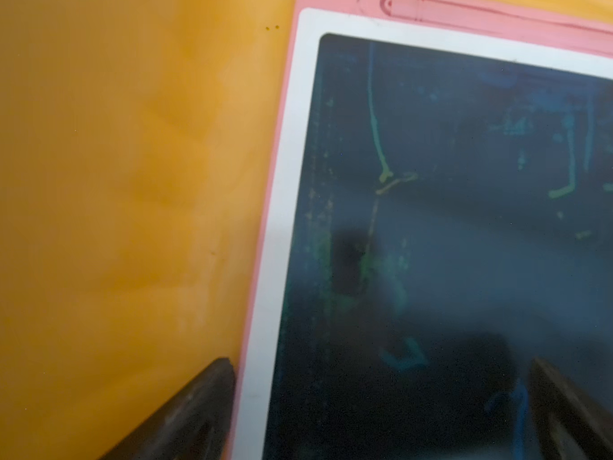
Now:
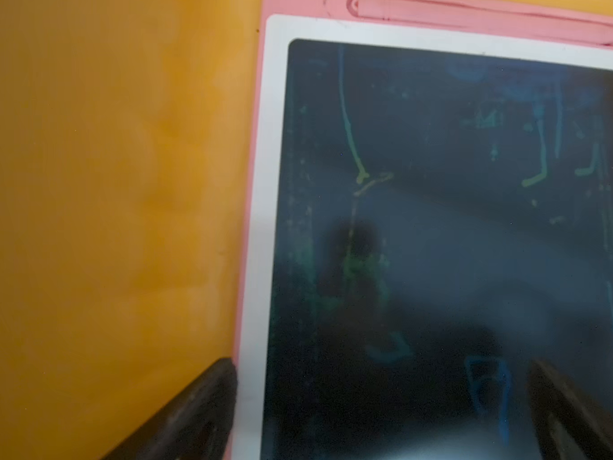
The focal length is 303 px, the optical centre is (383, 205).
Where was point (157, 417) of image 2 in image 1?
on the gripper
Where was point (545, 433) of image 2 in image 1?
on the gripper
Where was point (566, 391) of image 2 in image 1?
on the gripper
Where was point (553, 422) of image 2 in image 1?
on the gripper
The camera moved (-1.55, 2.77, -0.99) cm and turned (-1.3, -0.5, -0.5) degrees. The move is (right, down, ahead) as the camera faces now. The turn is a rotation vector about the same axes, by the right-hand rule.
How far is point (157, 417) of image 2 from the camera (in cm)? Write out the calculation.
In image 1: it moves with the camera, so can't triangulate
Estimated depth ≈ 7.0 cm
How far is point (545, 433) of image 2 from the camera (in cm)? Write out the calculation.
In image 1: it moves with the camera, so can't triangulate
Estimated depth ≈ 8.6 cm
